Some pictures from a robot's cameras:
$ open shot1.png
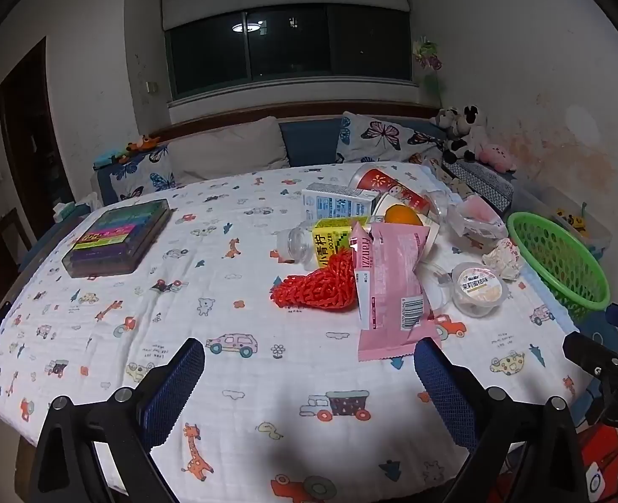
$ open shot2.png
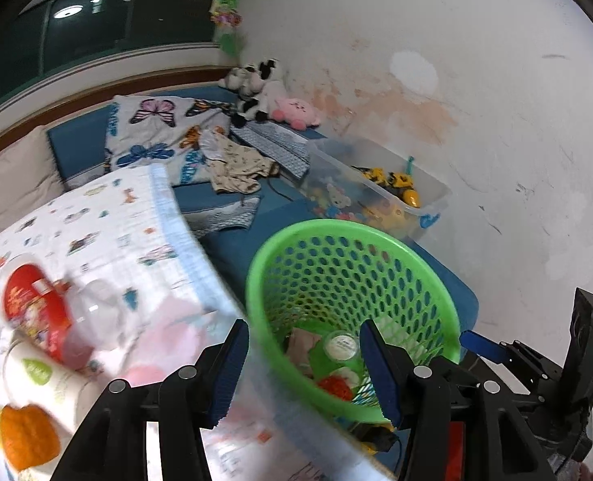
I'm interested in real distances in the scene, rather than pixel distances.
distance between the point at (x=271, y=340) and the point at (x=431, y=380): 16.0cm
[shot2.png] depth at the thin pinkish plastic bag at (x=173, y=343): 15.0cm
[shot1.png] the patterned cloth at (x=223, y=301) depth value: 29.0cm
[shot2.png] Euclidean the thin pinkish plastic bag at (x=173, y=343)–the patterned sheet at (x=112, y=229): 24.7cm
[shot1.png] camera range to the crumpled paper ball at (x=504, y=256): 26.9cm
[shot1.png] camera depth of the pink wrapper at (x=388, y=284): 21.1cm
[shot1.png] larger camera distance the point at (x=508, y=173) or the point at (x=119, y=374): The point at (x=508, y=173)
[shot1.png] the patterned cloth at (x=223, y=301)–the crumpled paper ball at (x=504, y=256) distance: 36.0cm
